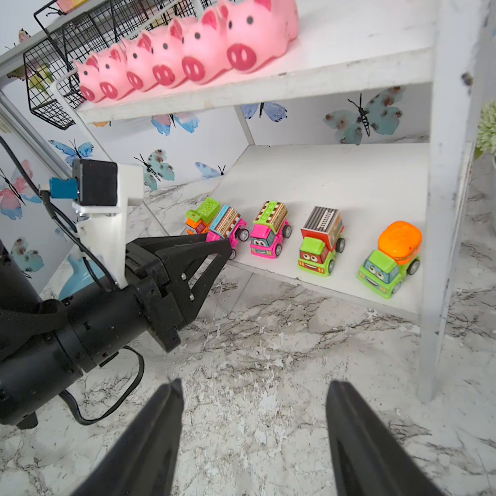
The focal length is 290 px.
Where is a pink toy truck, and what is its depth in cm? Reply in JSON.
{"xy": [271, 228], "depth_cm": 28.9}
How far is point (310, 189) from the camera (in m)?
0.348
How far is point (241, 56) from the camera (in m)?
0.147
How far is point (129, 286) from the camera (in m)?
0.225
